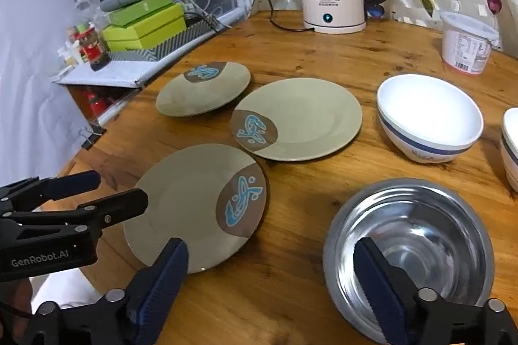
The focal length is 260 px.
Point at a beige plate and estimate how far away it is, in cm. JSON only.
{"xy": [298, 119], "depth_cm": 30.1}
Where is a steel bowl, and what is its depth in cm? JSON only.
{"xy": [422, 227], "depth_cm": 18.5}
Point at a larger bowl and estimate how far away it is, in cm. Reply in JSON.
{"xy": [434, 123], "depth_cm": 23.4}
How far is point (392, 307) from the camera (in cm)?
7.0
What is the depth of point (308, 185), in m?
0.248
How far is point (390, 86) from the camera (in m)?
0.237
